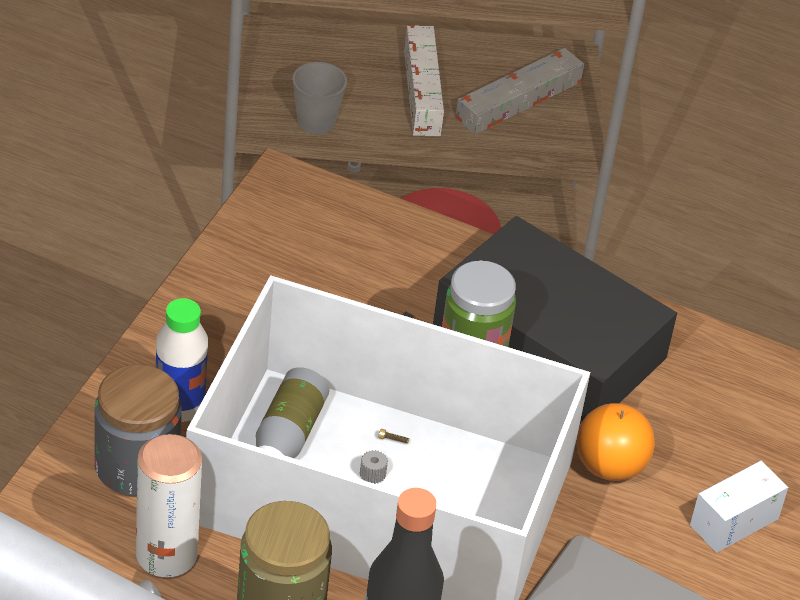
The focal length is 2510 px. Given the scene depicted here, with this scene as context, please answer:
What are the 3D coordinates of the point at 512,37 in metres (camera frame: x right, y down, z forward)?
(0.163, -0.381, 3.638)

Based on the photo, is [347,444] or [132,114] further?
[132,114]

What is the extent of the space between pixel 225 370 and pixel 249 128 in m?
1.322

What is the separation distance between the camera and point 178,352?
221.4 centimetres

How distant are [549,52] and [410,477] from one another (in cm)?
148.0

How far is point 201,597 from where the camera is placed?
214.0cm

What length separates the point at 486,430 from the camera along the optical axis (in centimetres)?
228.6

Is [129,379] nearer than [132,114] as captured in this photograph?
Yes

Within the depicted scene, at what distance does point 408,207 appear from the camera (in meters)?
2.501

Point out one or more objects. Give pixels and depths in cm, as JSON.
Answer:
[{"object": "jar", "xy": [131, 421], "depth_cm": 214.1}, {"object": "bottle", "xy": [292, 412], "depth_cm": 223.5}]

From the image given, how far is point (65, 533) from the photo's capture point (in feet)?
7.136

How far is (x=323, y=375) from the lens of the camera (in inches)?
90.85

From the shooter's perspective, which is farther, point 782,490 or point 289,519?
point 782,490

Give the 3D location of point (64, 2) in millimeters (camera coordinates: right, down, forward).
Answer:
(-541, -479, 4041)

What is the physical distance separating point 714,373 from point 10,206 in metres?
1.599

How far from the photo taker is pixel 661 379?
2367 millimetres

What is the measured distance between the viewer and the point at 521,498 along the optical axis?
2.245 meters

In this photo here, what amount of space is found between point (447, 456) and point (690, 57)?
1.938 meters
